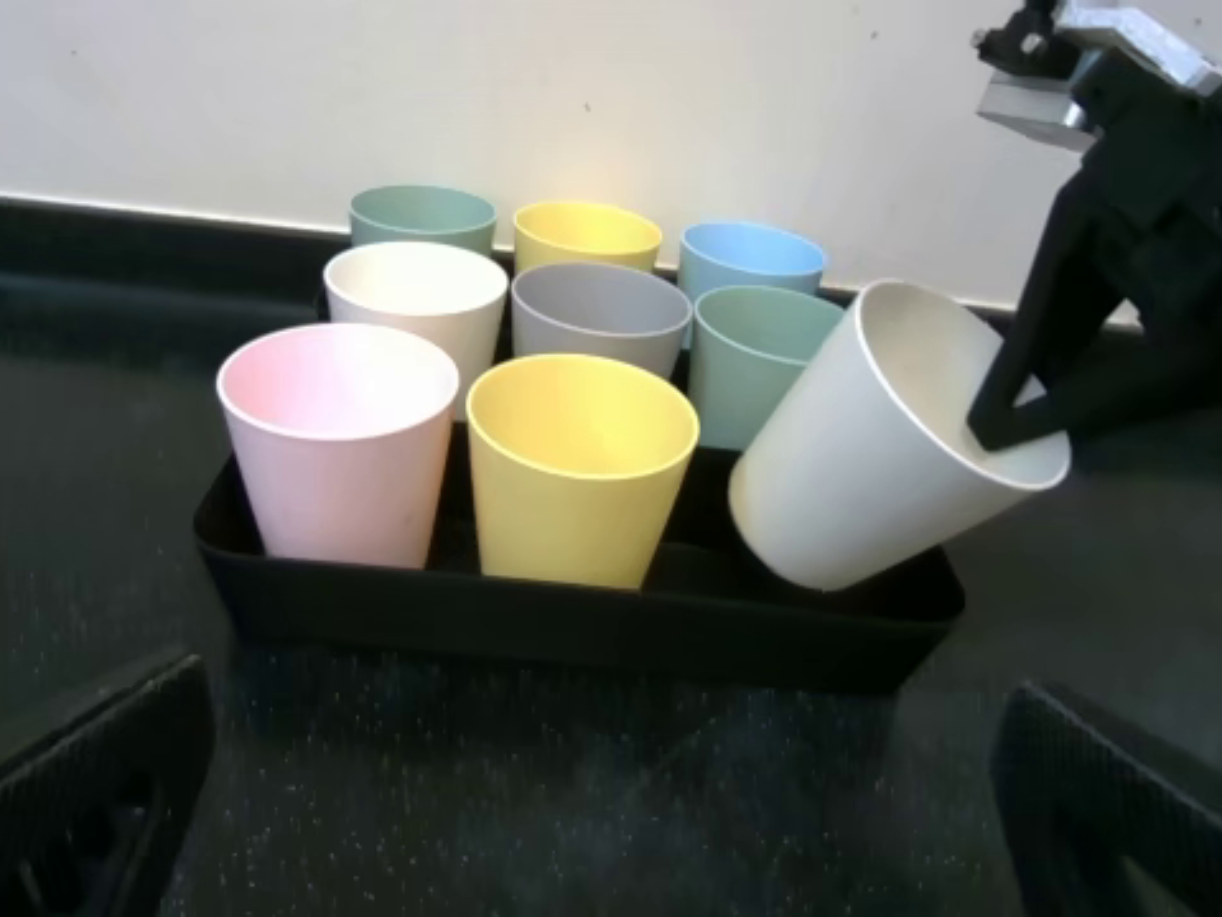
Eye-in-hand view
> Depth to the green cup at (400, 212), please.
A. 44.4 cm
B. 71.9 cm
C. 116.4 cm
A
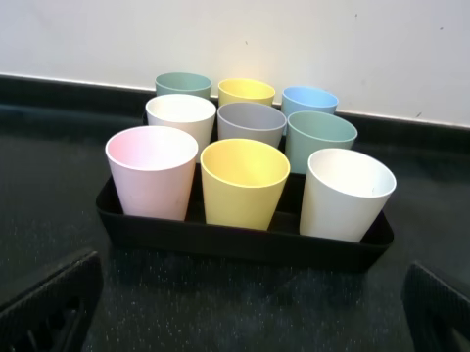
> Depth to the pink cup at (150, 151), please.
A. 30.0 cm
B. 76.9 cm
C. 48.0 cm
A
